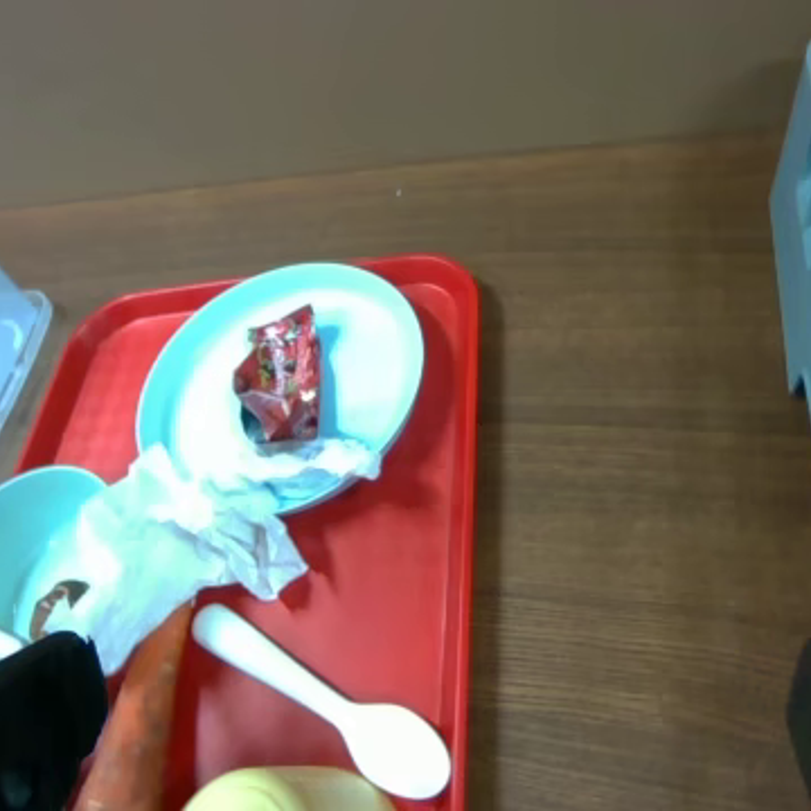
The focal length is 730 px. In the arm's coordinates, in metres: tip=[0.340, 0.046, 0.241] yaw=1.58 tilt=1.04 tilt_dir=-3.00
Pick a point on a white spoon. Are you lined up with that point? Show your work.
White spoon: pixel (393, 742)
Where the gripper would land, going straight down: below the image
Offset right in the image ≈ -0.074 m
Offset up in the image ≈ 0.032 m
Image right, in the arm's axes = (cos(yaw), sin(yaw)) = (cos(1.58), sin(1.58)) = (-0.009, 1.000)
Image up, in the arm's axes = (-sin(yaw), cos(yaw)) = (-1.000, -0.009)
Move = offset right × image right + offset up × image up = -0.074 × (-0.009, 1.000) + 0.032 × (-1.000, -0.009) = (-0.031, -0.074) m
Goal = tip + move = (0.340, 0.046) + (-0.031, -0.074) = (0.309, -0.028) m
Distance to move = √((-0.031)² + (-0.074)²) = 0.080 m
Lined up (within 0.02 m)? 0.080 ≥ 0.02, so no
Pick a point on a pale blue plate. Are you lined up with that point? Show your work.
Pale blue plate: pixel (368, 327)
Where the gripper would land, going straight down: below the image
Offset right in the image ≈ -0.102 m
Offset up in the image ≈ 0.272 m
Image right, in the arm's axes = (cos(yaw), sin(yaw)) = (cos(1.58), sin(1.58)) = (-0.009, 1.000)
Image up, in the arm's axes = (-sin(yaw), cos(yaw)) = (-1.000, -0.009)
Move = offset right × image right + offset up × image up = -0.102 × (-0.009, 1.000) + 0.272 × (-1.000, -0.009) = (-0.271, -0.104) m
Goal = tip + move = (0.340, 0.046) + (-0.271, -0.104) = (0.069, -0.058) m
Distance to move = √((-0.271)² + (-0.104)²) = 0.290 m
Lined up (within 0.02 m)? 0.290 ≥ 0.02, so no
